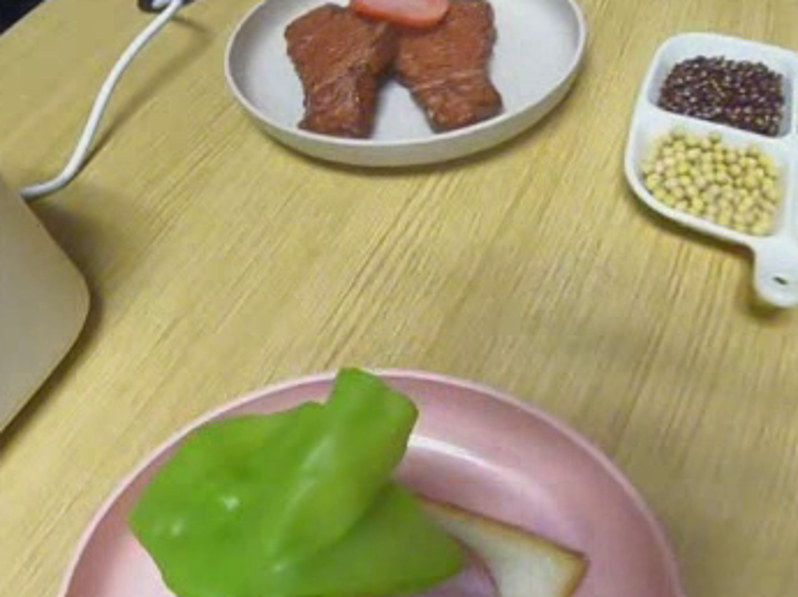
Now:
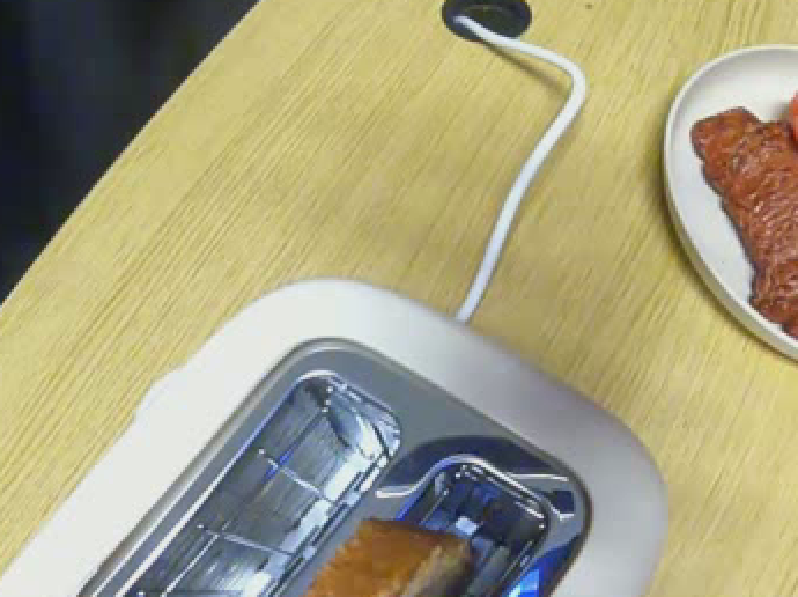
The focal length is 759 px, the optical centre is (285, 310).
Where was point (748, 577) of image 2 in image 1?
[271, 354]
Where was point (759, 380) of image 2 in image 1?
[305, 188]
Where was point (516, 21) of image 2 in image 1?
out of view
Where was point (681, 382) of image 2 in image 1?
[228, 198]
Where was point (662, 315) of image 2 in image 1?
[226, 154]
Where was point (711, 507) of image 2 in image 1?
[236, 289]
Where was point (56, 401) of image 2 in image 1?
out of view
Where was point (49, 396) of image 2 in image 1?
out of view
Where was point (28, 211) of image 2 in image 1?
out of view
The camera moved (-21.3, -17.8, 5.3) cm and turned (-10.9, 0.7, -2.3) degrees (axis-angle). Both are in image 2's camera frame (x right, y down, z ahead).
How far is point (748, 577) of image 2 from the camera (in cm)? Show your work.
Match in image 1: (271, 354)
Lens distortion: too large to triangulate
Depth by eye ≈ 26.8 cm
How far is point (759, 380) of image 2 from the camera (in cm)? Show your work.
Match in image 1: (305, 188)
Lens distortion: too large to triangulate
Depth by eye ≈ 30.6 cm
